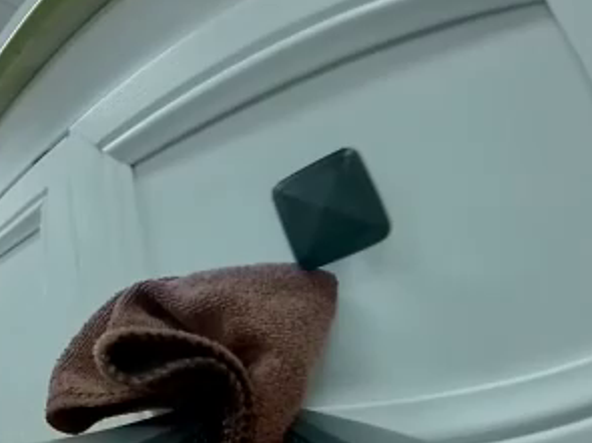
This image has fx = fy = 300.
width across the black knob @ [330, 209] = 3.0 centimetres
